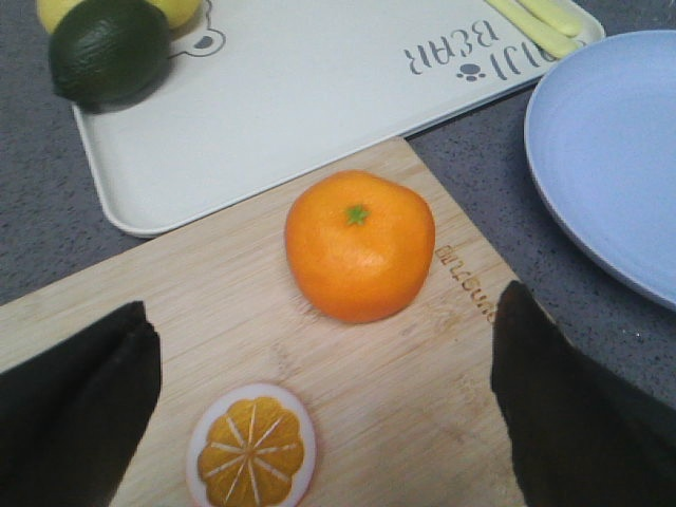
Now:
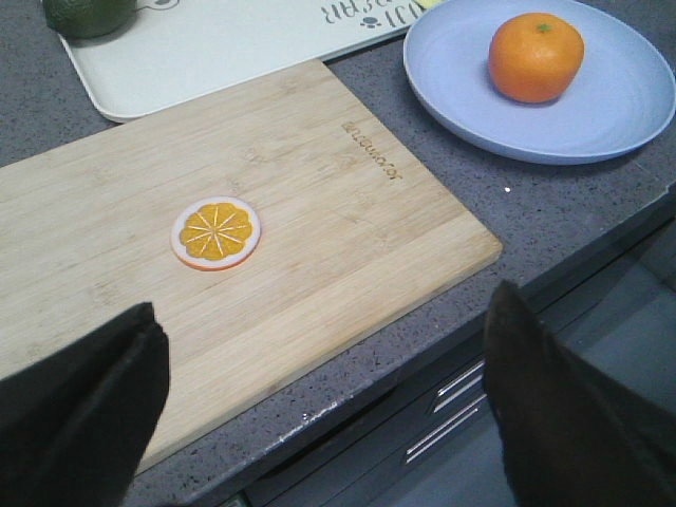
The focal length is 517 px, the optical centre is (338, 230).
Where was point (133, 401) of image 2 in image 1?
on the gripper
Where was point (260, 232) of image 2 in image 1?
[315, 457]
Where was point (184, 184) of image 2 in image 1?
[212, 353]
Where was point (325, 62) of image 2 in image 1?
[409, 138]
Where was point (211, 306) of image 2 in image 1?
out of view
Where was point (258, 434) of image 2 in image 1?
out of view
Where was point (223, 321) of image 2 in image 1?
out of view
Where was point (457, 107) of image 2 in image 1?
[606, 218]
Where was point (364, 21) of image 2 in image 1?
[463, 71]
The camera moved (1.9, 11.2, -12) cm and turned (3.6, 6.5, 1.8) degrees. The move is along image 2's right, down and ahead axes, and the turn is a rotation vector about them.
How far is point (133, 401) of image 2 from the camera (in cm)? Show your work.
Same point in image 1: it moves with the camera, so can't triangulate
Depth by eye ~ 9.2 cm
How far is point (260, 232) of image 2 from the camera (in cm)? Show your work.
Same point in image 1: (315, 457)
Lens distortion: small
With the camera's turn undone = (315, 457) rotated by (-3.6, -6.5, -1.8) degrees = (262, 501)
Shift in y = 501 - 232 = 269 px
Pixels from centre = 501 - 230 = 271 px
Depth = (focal length * move down - pixels from centre * move ahead) / shift = (517 * 11.2 - 271 * (-12)) / 269 = (5790.4 - (-3252)) / 269 = 9042.4 / 269 = 33.6 cm
